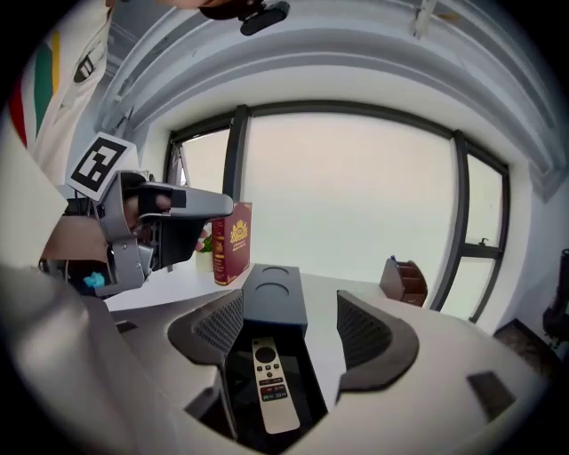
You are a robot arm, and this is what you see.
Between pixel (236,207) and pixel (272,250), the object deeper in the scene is pixel (272,250).
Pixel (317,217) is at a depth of 82.9 centimetres.
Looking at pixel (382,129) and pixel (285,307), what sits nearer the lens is pixel (285,307).
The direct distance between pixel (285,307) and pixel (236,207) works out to 31.8 centimetres.
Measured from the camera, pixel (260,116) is 83.5 centimetres away.
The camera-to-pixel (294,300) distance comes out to 27.5 centimetres.
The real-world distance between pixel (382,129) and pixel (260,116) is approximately 86.4 centimetres.
